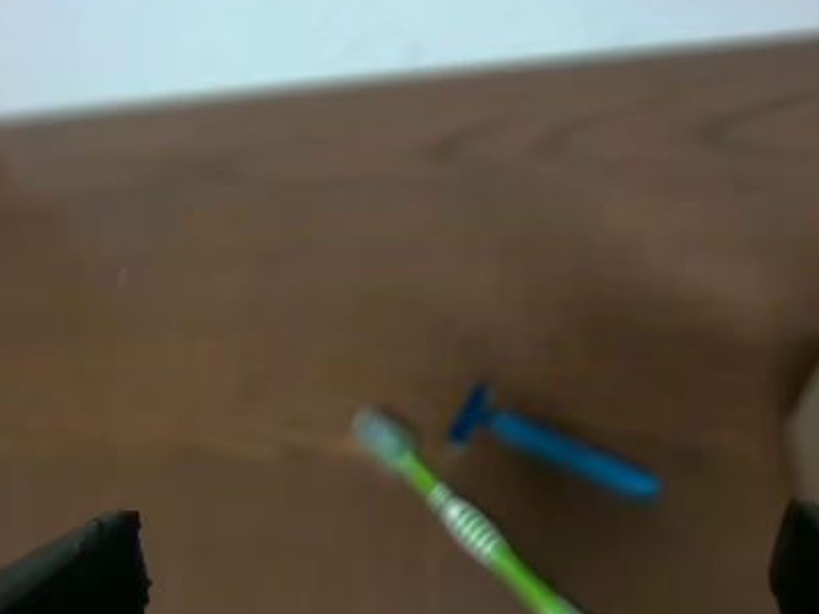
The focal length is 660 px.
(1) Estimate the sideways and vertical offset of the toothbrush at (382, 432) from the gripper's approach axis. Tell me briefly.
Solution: You'd move 3.8 cm to the left and 16.1 cm down.
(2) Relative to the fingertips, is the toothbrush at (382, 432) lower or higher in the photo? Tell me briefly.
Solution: In the photo, the toothbrush at (382, 432) appears higher than the fingertips.
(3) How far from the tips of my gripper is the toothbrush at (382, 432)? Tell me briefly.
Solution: Around 29.4 cm to the toothbrush at (382, 432).
